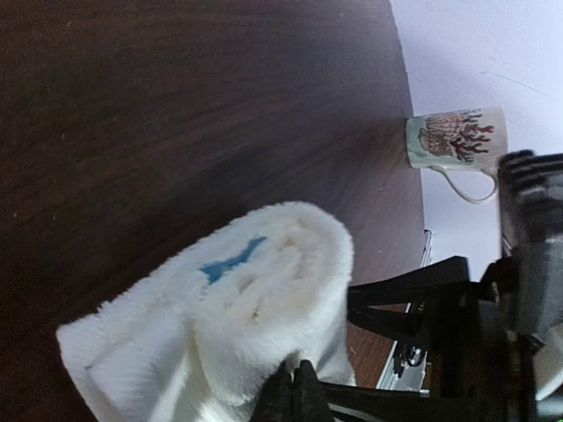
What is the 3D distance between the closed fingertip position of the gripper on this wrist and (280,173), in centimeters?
8.7

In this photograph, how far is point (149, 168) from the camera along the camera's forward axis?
0.082m

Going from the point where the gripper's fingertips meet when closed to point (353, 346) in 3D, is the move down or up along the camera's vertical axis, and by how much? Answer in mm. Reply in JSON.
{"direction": "down", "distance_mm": 54}

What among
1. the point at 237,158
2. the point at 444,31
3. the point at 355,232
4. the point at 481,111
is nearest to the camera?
the point at 237,158

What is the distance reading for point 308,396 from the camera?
6.9 cm

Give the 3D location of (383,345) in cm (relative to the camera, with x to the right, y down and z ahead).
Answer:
(11.0, 14.7, 31.5)

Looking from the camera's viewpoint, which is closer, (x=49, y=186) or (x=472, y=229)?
(x=49, y=186)

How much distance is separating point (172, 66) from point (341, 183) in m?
0.136

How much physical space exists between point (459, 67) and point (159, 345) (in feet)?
1.788

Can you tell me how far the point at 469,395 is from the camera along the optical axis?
9.0 cm

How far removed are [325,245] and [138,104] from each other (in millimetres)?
76

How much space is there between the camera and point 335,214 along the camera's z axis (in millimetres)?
188

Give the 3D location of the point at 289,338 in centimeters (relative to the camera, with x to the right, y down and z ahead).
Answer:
(0.0, 3.2, 7.6)

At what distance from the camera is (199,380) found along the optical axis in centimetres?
7.2

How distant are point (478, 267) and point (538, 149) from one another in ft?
0.961

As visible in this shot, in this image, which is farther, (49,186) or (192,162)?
(192,162)

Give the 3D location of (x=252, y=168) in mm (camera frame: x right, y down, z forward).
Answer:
(-15, -21, 121)

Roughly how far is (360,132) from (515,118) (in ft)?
1.279

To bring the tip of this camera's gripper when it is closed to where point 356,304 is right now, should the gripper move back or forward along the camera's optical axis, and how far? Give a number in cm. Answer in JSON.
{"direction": "forward", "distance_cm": 5.8}

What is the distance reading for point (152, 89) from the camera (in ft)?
0.262

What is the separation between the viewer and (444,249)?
0.582m

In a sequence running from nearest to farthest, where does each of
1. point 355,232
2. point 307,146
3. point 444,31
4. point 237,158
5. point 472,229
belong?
1. point 237,158
2. point 307,146
3. point 355,232
4. point 444,31
5. point 472,229

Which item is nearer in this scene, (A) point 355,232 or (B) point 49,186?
(B) point 49,186

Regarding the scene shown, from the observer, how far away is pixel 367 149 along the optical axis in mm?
237

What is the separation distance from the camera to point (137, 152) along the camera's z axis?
78mm

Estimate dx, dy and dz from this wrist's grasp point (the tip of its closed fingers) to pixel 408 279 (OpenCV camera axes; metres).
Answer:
(0.060, -0.023, 0.047)

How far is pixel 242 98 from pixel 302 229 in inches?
2.33
